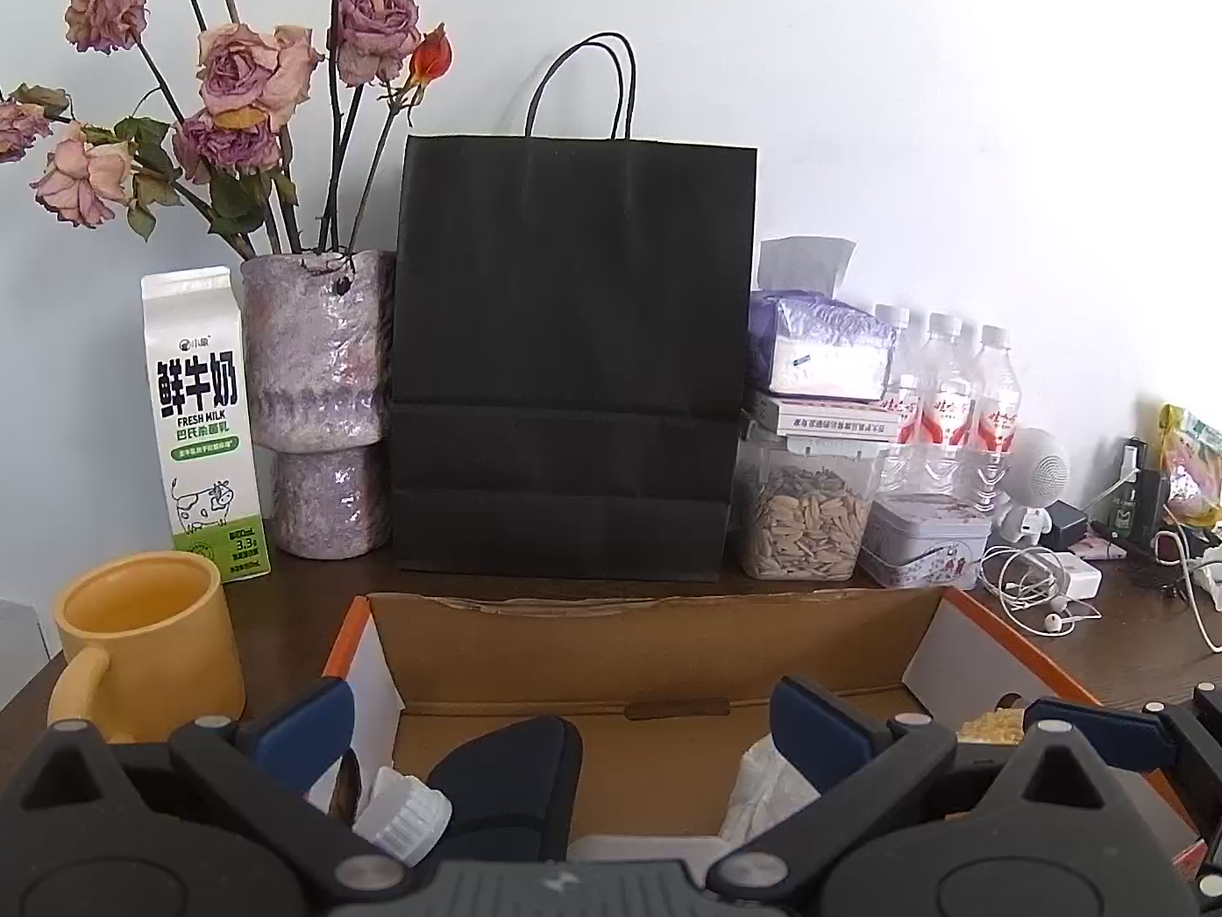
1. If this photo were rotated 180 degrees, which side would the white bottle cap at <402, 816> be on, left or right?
right
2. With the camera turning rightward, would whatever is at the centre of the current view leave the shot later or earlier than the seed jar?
earlier
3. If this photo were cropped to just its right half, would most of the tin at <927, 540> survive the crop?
yes
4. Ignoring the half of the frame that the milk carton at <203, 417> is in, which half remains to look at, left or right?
right
